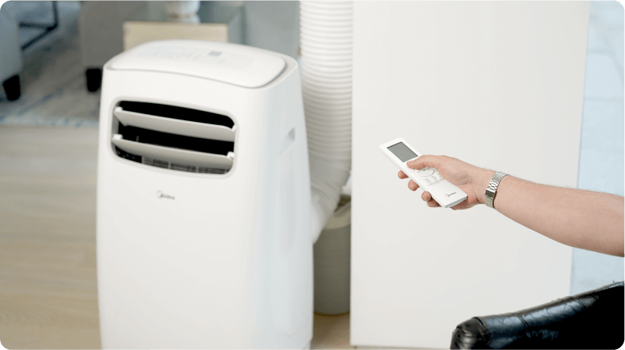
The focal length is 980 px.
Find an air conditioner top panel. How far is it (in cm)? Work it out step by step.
Position in the image: (203, 60)
Endpoints: (116, 56), (284, 67)
Span in pixels = sqrt((284 - 116)^2 + (67 - 56)^2) = 168 px
Real span: about 32.6 cm
Distance from the camera = focal length * real span / span in pixels = 980 * 32.6 / 168 = 190.2 cm
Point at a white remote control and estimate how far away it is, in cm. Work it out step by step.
Position in the image: (422, 175)
Endpoints: (385, 143), (458, 202)
Span in pixels = sqrt((458 - 385)^2 + (202 - 143)^2) = 94 px
Real span: about 16.6 cm
Distance from the camera = focal length * real span / span in pixels = 980 * 16.6 / 94 = 173.1 cm
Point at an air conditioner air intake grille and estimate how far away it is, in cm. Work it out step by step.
Position in the image: (173, 136)
Endpoints: (112, 126), (233, 147)
Span in pixels = sqrt((233 - 112)^2 + (147 - 126)^2) = 123 px
Real span: about 24.0 cm
Distance from the camera = focal length * real span / span in pixels = 980 * 24.0 / 123 = 191.2 cm
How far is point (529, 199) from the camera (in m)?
1.594
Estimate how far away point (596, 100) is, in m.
2.050
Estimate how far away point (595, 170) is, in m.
2.092
